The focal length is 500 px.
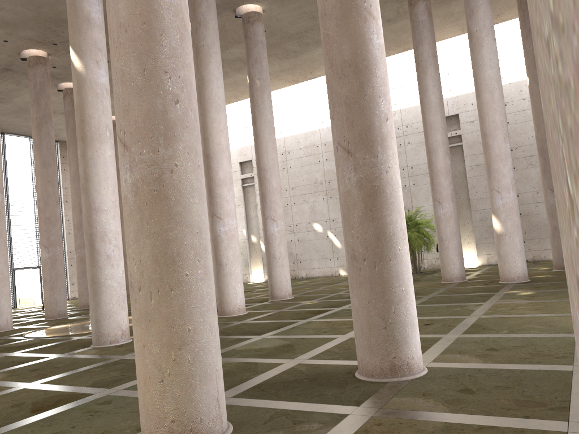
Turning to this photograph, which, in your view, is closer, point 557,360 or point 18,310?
point 557,360

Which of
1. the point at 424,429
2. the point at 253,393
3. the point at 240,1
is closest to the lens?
the point at 424,429

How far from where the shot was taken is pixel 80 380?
25.2 ft

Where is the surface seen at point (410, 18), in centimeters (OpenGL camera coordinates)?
(436, 712, -1800)

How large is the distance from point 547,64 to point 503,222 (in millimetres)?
16144

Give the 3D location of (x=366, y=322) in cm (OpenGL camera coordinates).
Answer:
(93, -127, -602)

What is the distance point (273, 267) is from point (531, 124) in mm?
13844

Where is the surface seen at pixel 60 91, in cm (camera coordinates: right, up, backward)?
(-1089, 598, -2381)

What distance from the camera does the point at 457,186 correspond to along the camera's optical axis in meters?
24.3

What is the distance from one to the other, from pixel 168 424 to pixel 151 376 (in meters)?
0.44

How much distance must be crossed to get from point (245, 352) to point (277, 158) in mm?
10266

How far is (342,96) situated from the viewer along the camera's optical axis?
6193 mm

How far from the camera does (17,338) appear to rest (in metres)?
14.1

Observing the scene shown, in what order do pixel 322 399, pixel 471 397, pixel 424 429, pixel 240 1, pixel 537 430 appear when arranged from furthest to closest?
1. pixel 240 1
2. pixel 322 399
3. pixel 471 397
4. pixel 424 429
5. pixel 537 430

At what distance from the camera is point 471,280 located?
17.1m

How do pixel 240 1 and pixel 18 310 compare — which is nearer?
pixel 240 1

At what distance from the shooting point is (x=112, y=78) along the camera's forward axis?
480 centimetres

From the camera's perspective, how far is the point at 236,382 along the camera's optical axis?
657 centimetres

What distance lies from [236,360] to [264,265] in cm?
2178

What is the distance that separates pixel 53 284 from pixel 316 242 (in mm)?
13816

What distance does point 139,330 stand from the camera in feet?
14.9

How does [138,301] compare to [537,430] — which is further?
[138,301]

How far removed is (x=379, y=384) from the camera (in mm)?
5775
